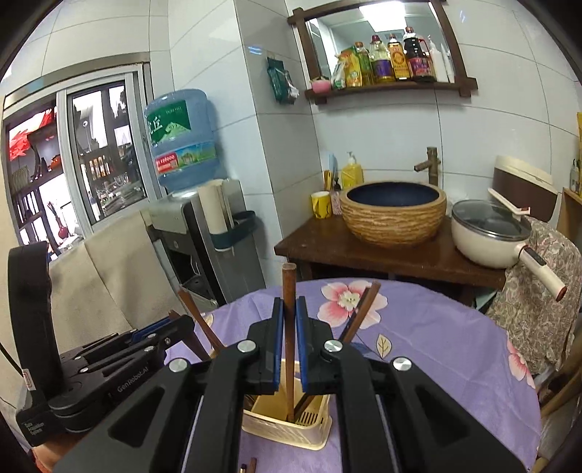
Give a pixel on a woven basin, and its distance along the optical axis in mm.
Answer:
(393, 214), 562 mm

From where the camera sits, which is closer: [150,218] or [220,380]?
[220,380]

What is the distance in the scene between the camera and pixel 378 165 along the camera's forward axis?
3.000ft

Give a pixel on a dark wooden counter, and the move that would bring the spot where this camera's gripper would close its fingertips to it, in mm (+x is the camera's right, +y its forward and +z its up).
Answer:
(327,251), offset (121, 599, 21)

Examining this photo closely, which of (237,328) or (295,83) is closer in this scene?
(237,328)

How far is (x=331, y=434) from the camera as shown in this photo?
0.233 m

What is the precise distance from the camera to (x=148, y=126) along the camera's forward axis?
2.054 feet

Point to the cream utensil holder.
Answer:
(287, 424)

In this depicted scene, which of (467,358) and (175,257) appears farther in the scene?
(175,257)

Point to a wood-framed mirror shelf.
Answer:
(389,87)

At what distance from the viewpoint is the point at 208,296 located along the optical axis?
2.893 ft

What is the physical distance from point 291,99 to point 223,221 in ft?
1.769

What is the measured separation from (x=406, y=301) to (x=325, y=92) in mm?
865

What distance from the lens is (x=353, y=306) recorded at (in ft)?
1.534

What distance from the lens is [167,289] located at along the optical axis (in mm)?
972

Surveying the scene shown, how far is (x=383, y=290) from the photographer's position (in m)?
0.494

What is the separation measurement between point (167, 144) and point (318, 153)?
70.4cm

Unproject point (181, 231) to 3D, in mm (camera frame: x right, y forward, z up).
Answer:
(-387, 723, 52)

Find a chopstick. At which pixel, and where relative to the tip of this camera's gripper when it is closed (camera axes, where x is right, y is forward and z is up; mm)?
(289, 291), offset (-2, -9, 12)

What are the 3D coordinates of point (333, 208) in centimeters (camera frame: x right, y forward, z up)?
(19.4, 99.1, 17.1)

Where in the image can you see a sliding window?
(73, 160)

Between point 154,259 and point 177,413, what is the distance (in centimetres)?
104.9

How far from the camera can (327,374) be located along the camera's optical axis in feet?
0.225
